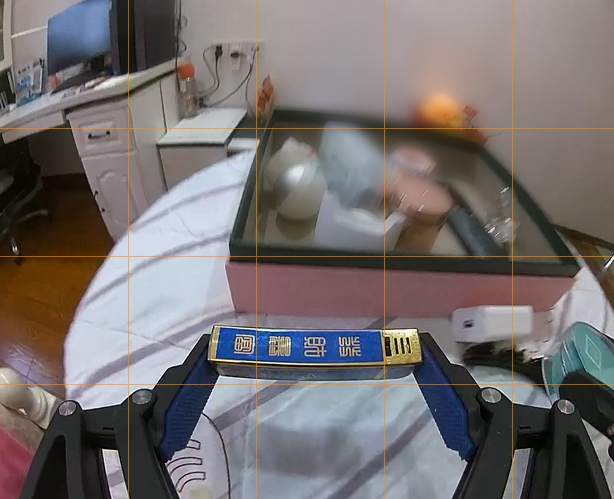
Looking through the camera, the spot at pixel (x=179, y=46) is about 100.9 cm away.
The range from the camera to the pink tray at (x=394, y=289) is 16.6 cm.
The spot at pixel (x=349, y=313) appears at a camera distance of 18.2 cm.
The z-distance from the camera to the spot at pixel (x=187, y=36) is 98.6 cm.
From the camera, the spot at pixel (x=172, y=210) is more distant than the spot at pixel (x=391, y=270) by 9.2 cm.
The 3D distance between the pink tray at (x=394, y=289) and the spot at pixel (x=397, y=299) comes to 1.0 cm.
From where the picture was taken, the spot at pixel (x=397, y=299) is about 17.3 cm away.
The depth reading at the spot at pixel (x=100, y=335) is 15.0 cm.
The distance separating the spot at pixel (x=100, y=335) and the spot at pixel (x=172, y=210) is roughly 13.5 cm.
